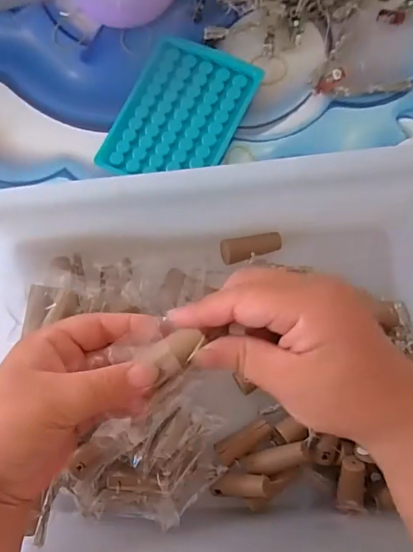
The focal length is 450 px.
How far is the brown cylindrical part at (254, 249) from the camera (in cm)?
38.8
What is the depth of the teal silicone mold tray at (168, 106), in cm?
37.8
